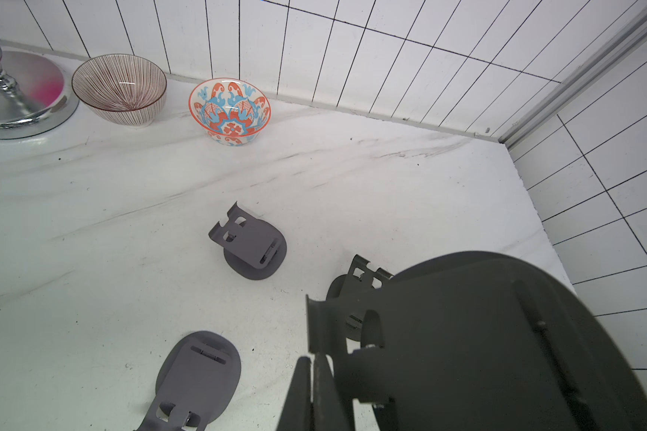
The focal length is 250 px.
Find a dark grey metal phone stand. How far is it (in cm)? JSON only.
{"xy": [251, 240], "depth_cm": 33.5}
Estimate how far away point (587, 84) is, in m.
0.484
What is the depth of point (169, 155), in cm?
38.0
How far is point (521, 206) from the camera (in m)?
0.528
